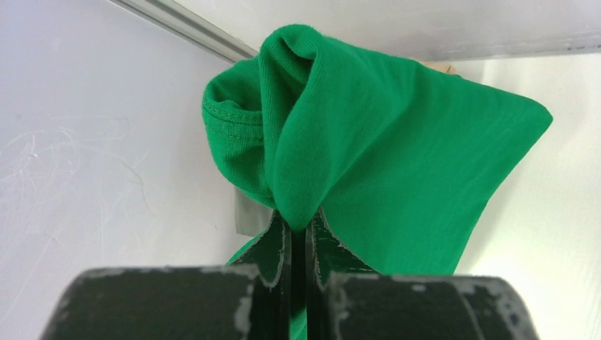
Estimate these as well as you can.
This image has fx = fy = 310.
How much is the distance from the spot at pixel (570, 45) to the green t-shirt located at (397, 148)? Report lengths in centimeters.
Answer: 24.6
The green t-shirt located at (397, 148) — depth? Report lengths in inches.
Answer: 7.1
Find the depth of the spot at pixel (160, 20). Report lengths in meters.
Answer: 0.390
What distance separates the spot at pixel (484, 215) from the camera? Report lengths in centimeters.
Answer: 31.7
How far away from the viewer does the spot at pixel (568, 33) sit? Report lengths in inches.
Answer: 10.7
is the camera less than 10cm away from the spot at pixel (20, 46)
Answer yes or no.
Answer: No.
